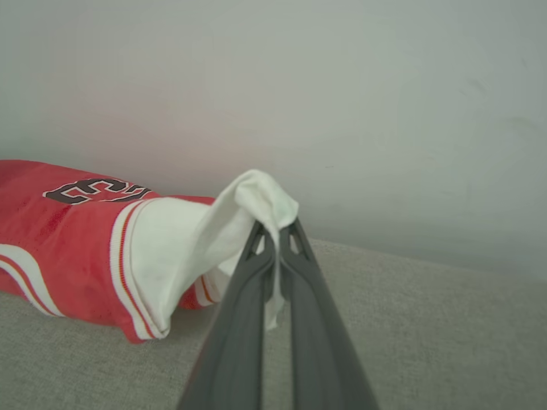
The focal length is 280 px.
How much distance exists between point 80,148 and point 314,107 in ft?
1.103

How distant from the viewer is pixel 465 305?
0.209m

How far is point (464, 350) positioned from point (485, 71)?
229 millimetres

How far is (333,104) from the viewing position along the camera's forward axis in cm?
28.2

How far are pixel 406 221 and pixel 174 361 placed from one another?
0.326m

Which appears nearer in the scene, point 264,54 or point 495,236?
point 264,54

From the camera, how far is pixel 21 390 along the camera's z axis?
0.489 feet

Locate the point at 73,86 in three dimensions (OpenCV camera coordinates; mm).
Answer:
(-239, -142, 322)

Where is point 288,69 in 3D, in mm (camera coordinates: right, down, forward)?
(14, -131, 267)

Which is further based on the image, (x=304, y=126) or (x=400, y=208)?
(x=400, y=208)

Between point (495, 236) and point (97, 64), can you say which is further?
point (495, 236)

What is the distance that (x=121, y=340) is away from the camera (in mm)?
173

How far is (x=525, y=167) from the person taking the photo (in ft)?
0.952

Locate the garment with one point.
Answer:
(24,228)

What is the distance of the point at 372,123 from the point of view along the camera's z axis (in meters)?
0.289

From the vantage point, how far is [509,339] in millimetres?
190

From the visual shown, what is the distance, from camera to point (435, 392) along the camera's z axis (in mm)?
163

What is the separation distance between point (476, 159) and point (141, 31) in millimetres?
369
